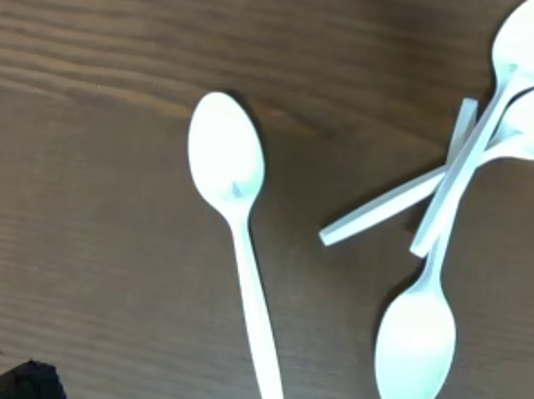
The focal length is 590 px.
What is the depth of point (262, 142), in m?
0.315
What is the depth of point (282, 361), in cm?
29.0
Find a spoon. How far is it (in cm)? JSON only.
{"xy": [226, 156], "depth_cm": 30.3}
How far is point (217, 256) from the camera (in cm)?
30.1
